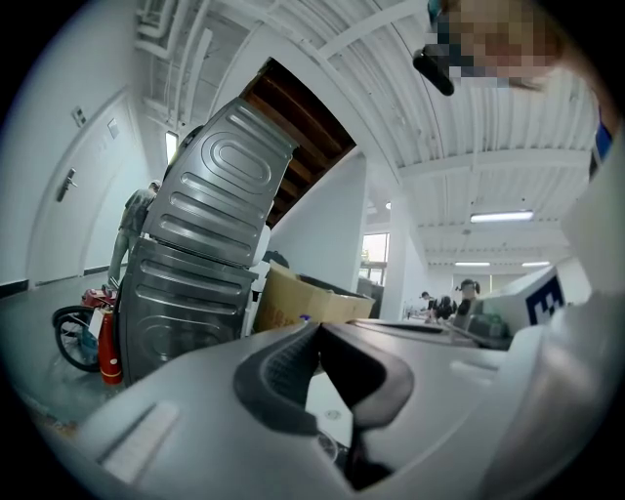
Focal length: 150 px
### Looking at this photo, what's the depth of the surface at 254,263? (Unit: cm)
68.3

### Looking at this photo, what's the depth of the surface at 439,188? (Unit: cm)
183.5

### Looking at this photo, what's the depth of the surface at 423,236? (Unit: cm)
312.0

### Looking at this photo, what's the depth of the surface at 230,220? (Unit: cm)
57.1

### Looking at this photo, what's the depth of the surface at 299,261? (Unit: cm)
170.7

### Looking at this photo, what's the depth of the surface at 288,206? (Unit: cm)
201.1

